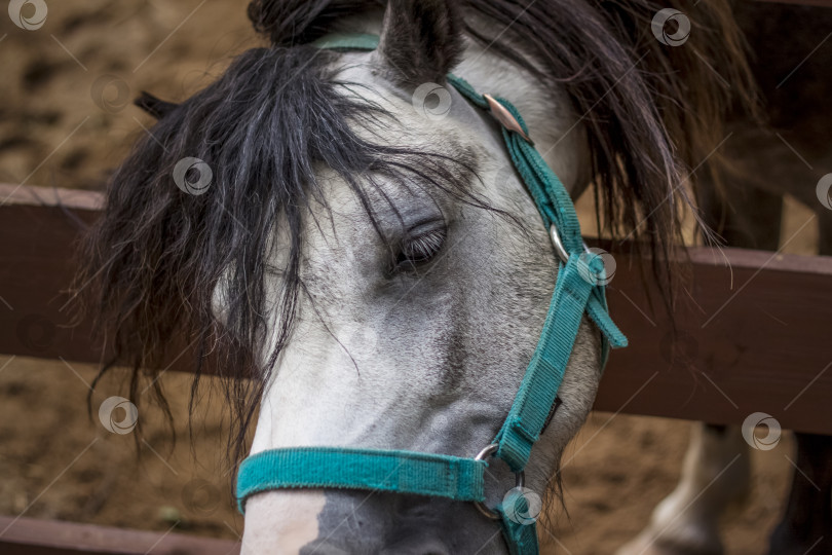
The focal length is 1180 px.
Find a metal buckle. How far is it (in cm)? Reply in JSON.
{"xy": [517, 483], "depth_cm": 84.3}
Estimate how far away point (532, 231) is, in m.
0.900
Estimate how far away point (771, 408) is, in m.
1.036
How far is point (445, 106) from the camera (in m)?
0.908
